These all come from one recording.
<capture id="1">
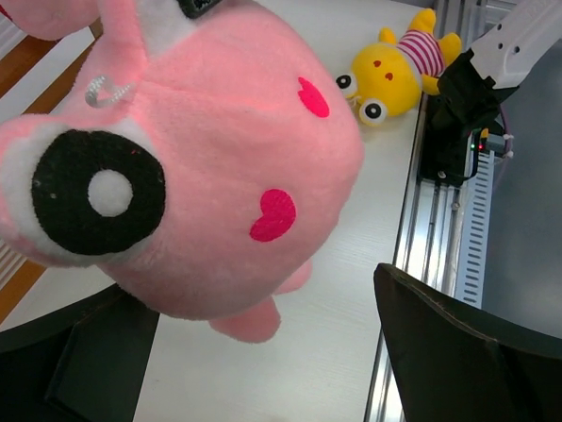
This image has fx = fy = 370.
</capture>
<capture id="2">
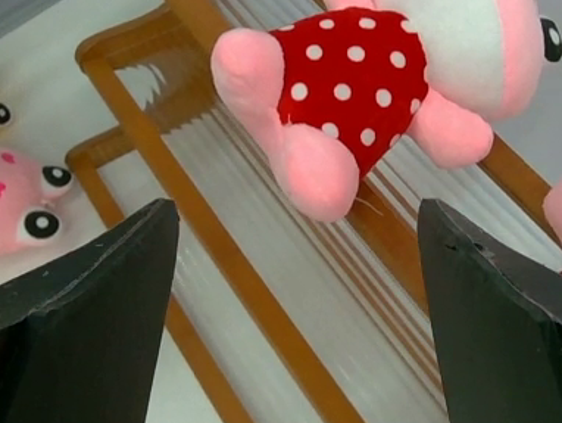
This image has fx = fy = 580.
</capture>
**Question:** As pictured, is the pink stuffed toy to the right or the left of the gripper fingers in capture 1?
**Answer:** left

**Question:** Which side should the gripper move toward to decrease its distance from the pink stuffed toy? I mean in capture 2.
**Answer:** right

